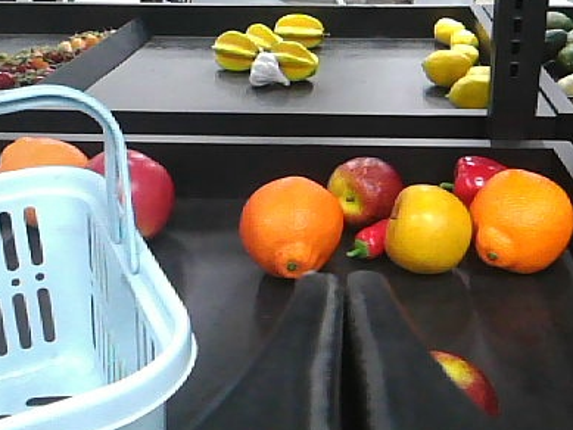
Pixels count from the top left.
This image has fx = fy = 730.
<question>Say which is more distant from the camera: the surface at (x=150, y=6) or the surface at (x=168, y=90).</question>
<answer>The surface at (x=150, y=6) is further away.</answer>
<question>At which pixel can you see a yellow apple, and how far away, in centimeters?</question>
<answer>(x=427, y=228), 62.9 cm</answer>
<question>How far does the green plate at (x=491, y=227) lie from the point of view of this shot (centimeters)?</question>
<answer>I can't see the green plate here.</answer>
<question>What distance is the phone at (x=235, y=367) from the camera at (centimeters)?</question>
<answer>No phone in view, so I can't say.</answer>
